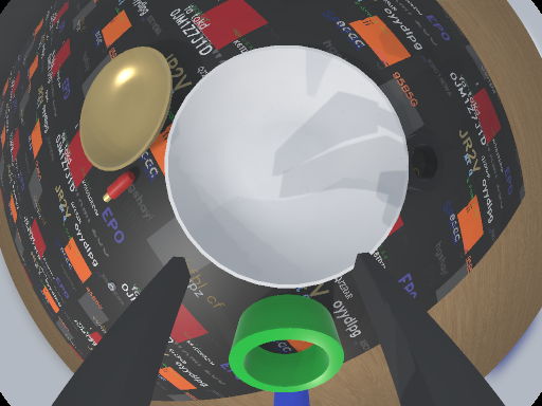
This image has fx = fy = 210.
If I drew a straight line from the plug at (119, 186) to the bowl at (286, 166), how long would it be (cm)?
Close to 15.8 cm.
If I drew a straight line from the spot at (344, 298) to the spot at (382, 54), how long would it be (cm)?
Close to 24.6 cm.
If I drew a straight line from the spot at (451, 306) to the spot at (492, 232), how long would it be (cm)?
Close to 133.1 cm.
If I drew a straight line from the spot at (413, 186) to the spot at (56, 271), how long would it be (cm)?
Close to 51.3 cm.
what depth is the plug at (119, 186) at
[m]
Roughly 0.159 m from the viewpoint.
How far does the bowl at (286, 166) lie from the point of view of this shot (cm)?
It's 16.1 cm away.
